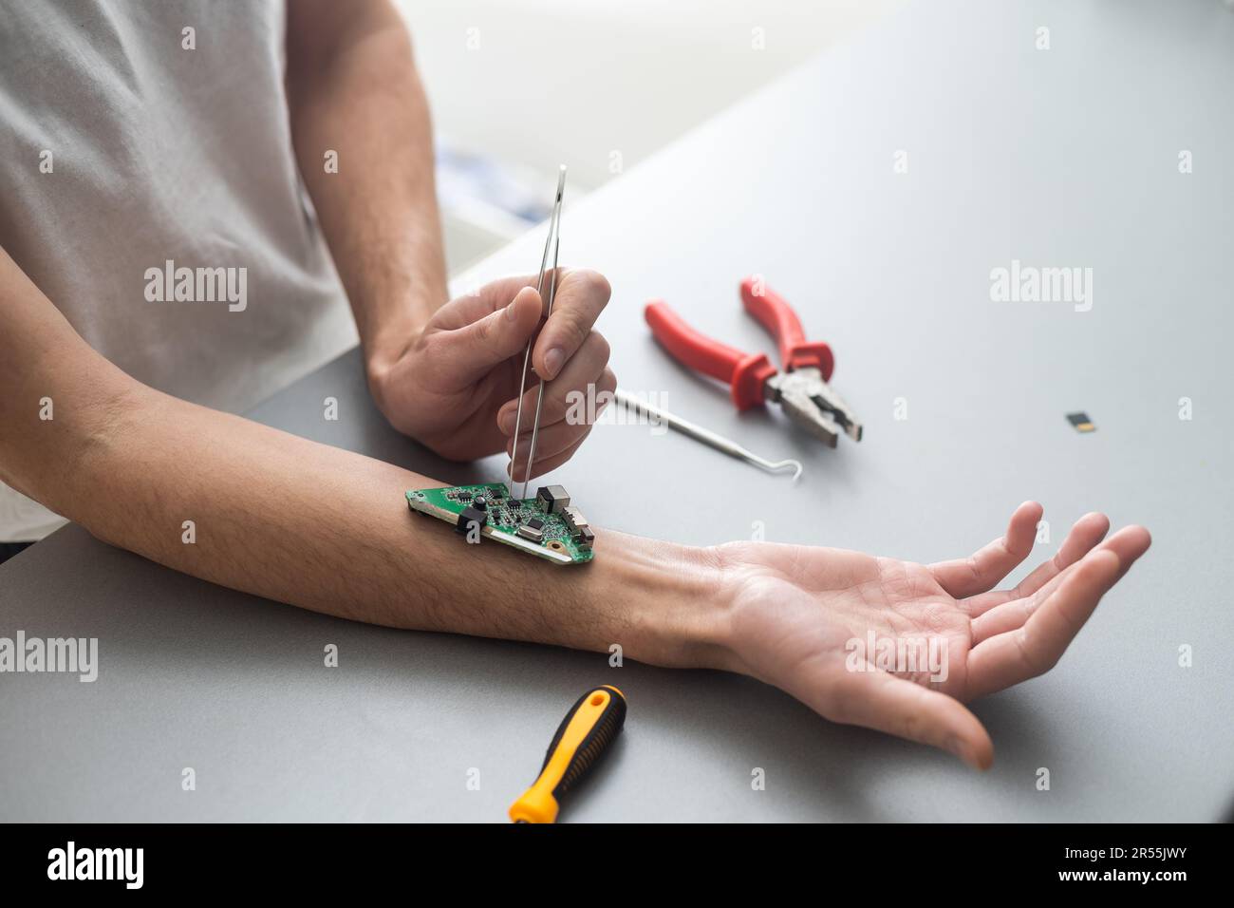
how far is it the red-handled pliers located at (757, 368) to the green circuit board located at (509, 520)
No need to be exact. -> Somewhere around 154 millimetres.
In this picture, how far from the camera is the screwdriver? No need to be exact. -> Roughly 574 millimetres from the viewpoint.
So how far away from us is the green circuit board in this picture? No need to be exact. -> It's 656 millimetres away.
Is the spot at pixel (49, 623) further away from the camera than the red-handled pliers? -> no
